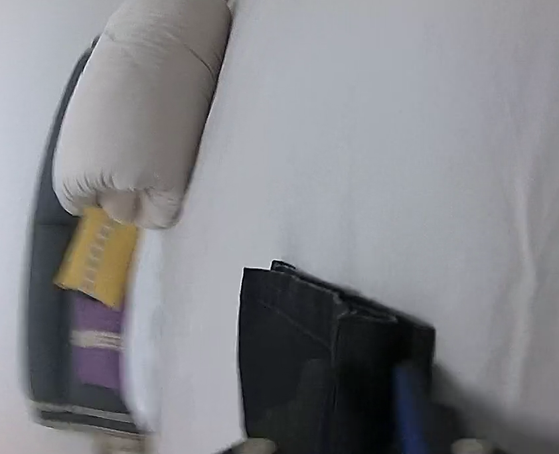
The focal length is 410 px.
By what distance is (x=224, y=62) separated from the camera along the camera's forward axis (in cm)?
96.9

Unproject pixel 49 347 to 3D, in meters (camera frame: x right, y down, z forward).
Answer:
(-1.182, 0.557, 1.778)

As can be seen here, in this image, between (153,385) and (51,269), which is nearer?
(153,385)

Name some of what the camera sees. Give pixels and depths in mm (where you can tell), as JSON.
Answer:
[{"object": "folded beige duvet", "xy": [141, 118], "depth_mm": 873}, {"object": "bed", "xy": [491, 70]}]

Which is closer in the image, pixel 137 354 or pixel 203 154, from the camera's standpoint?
pixel 203 154

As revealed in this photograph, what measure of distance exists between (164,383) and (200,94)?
0.838 m

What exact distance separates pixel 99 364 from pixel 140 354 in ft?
1.010

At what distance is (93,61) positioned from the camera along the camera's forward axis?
35.96 inches

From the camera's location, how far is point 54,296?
1796mm

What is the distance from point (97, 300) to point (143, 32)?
3.991 feet

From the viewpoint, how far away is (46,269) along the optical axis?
1.791m

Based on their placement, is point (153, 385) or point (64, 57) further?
point (64, 57)

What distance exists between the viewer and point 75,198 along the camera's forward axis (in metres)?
0.962

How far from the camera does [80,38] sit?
197.3cm

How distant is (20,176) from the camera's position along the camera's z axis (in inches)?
73.10

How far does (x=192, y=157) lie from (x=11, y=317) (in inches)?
64.19

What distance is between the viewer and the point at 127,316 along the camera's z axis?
1.614m

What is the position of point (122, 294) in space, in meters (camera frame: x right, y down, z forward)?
(-0.676, 0.269, 1.652)
